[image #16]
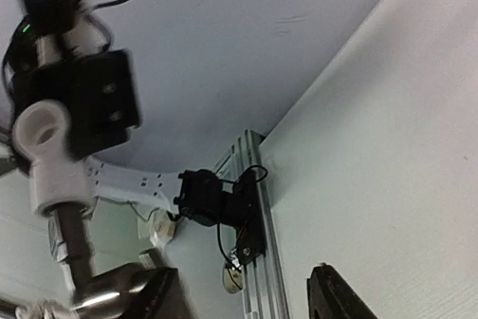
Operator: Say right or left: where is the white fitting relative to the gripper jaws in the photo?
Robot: Left.
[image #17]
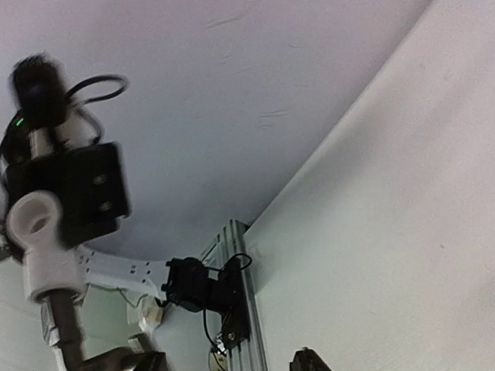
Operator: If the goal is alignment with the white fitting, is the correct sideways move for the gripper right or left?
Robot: Left.
